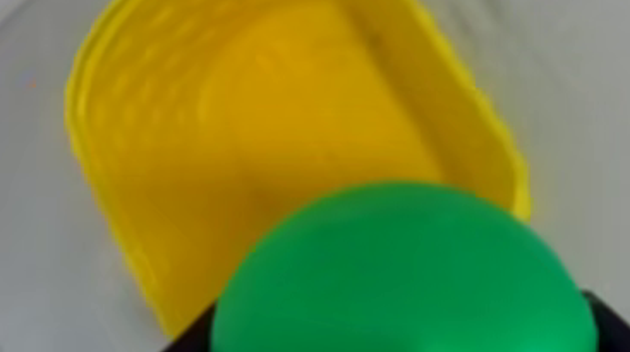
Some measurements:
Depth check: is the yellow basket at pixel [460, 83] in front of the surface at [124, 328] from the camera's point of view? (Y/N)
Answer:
Y
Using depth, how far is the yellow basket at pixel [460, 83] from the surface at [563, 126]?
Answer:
4.9 inches
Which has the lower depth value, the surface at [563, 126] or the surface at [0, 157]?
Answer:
The surface at [563, 126].
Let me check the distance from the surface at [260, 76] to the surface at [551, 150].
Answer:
I get 7.1 inches.
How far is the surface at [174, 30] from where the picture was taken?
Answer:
Its depth is about 14.1 inches.
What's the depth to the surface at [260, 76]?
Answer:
It's 16.1 inches away.
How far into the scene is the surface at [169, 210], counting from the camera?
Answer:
Approximately 14.6 inches.
